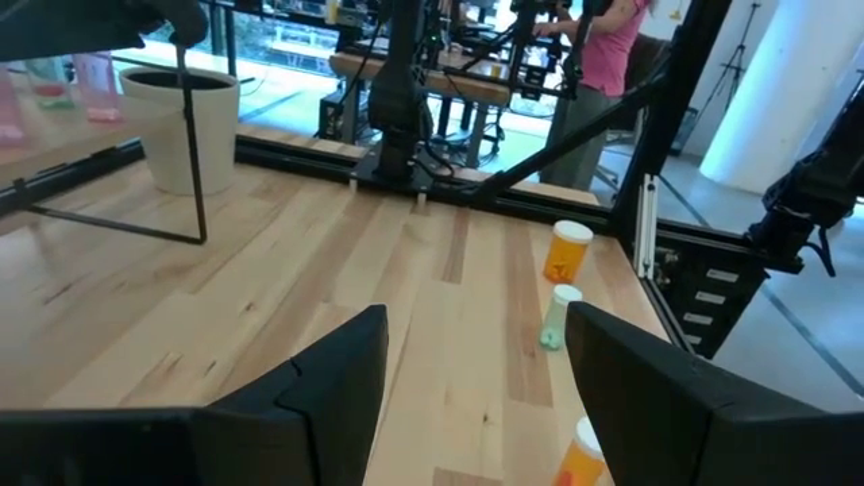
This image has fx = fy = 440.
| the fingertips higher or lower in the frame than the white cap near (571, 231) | lower |
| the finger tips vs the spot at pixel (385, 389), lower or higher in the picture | higher |
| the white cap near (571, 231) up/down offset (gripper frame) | down by 10.2 cm |
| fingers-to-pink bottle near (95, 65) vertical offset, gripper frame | up by 7.3 cm |
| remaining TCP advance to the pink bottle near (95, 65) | 25.5 cm |
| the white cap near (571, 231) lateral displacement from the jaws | right by 14.7 cm |
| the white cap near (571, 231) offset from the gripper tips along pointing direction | 39.1 cm |
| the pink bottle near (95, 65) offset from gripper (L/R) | left by 26.8 cm |
